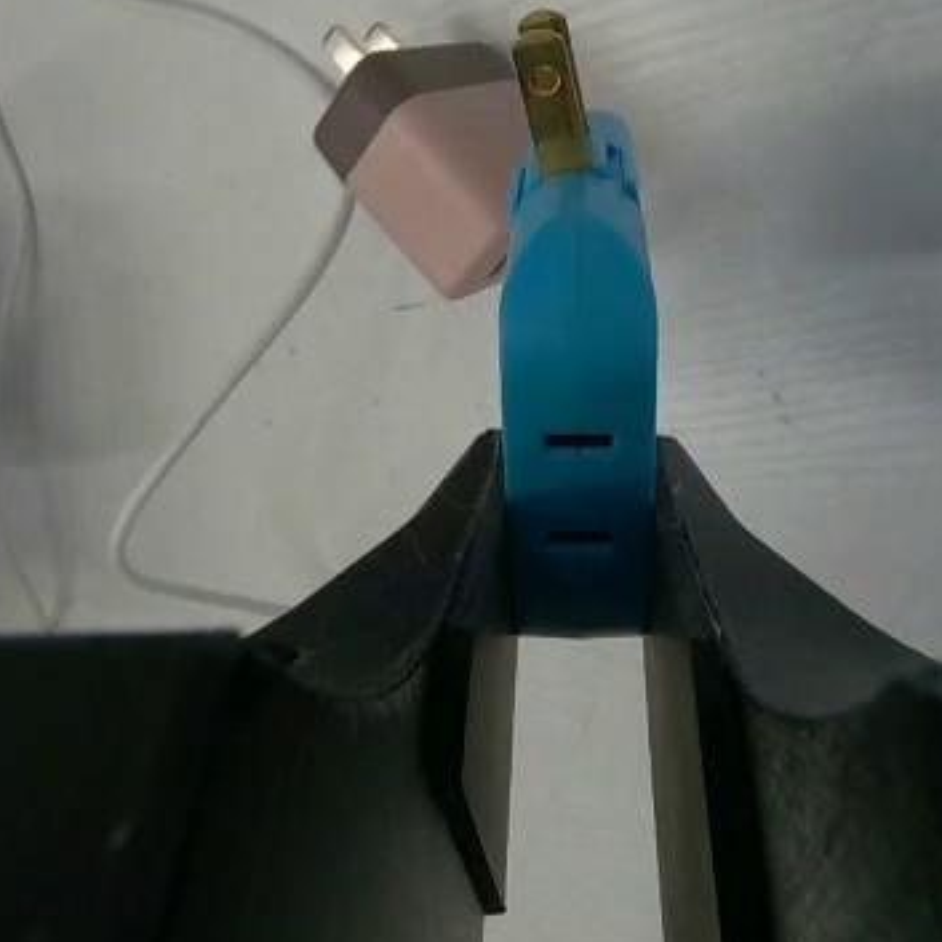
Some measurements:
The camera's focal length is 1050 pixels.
Operator: the blue plug how wide
Tell me briefly.
Robot: To grasp the blue plug, the gripper must open about 0.016 meters.
Operator: Depth to the blue plug, please. Tell me briefly.
Robot: In camera coordinates, the blue plug has a depth of 0.106 meters.
Operator: What's the end-to-end length of the blue plug? Tell me briefly.
Robot: Judging from the image, the blue plug is about 0.051 meters long.
